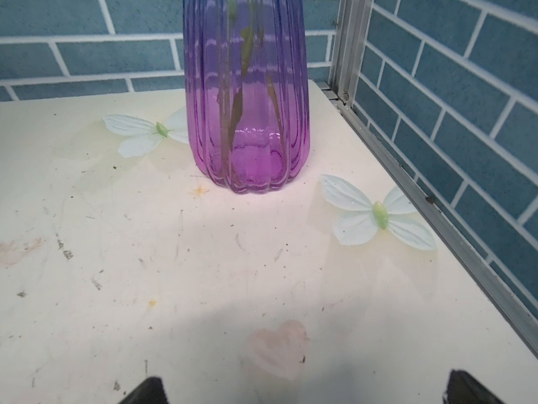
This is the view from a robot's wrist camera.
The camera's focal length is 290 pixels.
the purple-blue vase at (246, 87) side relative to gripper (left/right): left
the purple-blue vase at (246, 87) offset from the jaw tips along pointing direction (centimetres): 17.4
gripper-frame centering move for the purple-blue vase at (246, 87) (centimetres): left: 3.9 and up: 7.5
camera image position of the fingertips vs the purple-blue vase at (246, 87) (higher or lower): lower
